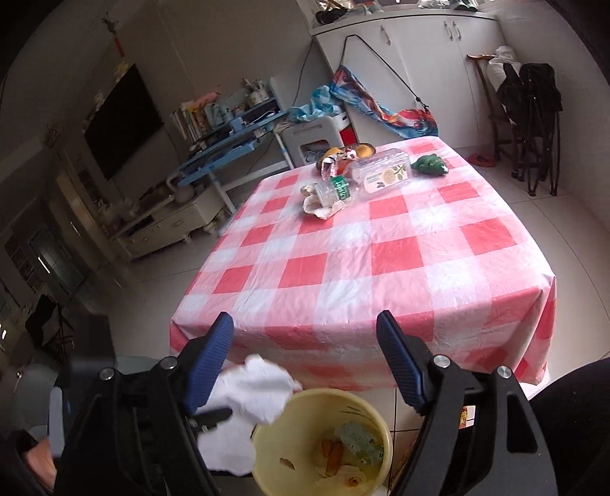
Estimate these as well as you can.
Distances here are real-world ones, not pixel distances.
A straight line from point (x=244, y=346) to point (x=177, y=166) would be 202.7 cm long.
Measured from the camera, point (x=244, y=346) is 28.7 cm away.
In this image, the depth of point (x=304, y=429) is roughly 38.3 cm.
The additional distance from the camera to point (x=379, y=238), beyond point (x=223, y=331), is 18.0 cm.
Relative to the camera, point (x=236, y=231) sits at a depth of 46.2 cm.
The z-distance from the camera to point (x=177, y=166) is 175.9 cm.
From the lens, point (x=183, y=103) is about 124.1 cm away.
